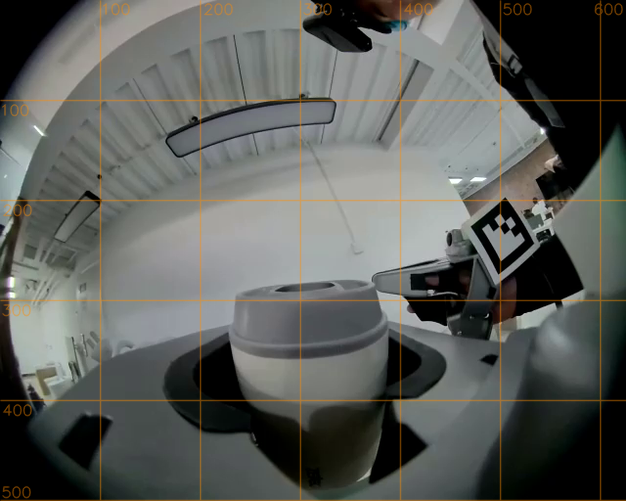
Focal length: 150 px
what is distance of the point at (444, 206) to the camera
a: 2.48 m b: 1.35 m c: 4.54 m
b
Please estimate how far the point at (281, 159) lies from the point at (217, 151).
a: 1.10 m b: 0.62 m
b
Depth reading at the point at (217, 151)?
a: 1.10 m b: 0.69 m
a
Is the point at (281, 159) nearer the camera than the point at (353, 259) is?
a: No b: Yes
a
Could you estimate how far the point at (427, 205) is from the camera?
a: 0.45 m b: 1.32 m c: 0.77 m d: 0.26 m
b
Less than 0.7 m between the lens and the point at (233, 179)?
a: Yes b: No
b
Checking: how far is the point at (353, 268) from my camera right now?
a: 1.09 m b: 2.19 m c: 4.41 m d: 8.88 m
a
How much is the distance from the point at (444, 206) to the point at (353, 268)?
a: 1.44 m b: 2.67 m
a
